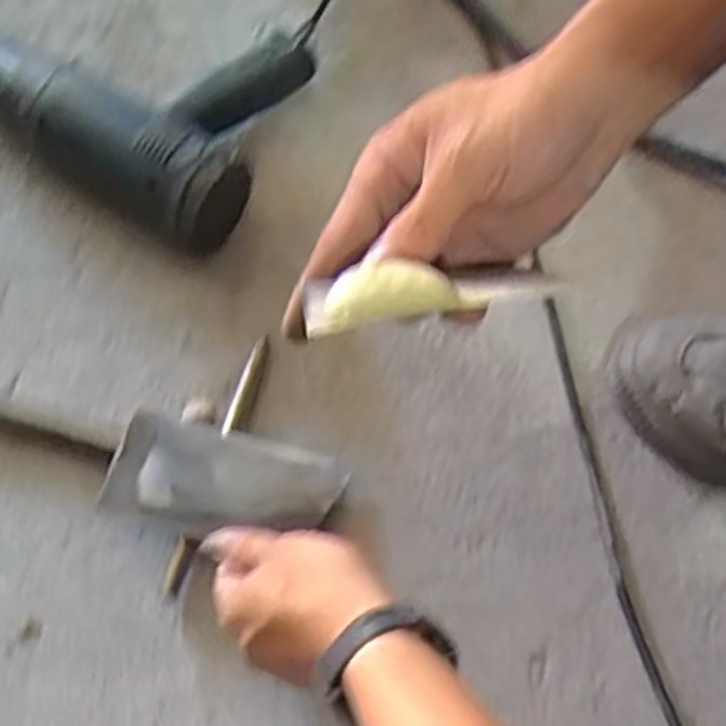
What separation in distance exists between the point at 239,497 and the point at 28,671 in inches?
6.49

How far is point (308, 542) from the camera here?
1.356 ft

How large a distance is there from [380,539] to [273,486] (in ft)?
0.250

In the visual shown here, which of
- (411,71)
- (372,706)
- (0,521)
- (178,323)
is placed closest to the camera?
(372,706)

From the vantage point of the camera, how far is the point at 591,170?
364mm

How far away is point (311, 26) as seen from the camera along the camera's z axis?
0.679 metres

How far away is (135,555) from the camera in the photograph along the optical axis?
519 millimetres

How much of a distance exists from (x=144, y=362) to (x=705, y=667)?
0.402 metres

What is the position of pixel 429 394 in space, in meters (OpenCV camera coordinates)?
(0.044, 0.021, 0.579)

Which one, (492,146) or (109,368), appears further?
(109,368)

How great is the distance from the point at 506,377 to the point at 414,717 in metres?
0.306

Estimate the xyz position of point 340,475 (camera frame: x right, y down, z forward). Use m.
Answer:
(-0.014, 0.073, 0.548)

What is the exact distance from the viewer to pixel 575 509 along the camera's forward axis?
0.554m

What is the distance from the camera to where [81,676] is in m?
0.497

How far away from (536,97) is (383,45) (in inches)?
15.37

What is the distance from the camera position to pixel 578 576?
0.535 metres

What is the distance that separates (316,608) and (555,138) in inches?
8.82

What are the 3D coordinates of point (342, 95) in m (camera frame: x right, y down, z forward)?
(-0.017, -0.206, 0.676)

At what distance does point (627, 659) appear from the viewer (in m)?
0.518

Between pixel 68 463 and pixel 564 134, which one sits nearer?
pixel 564 134

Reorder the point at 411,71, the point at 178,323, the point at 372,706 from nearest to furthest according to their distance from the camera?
1. the point at 372,706
2. the point at 178,323
3. the point at 411,71

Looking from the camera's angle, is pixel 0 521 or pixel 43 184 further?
pixel 43 184

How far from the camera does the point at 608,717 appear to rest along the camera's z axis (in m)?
0.506
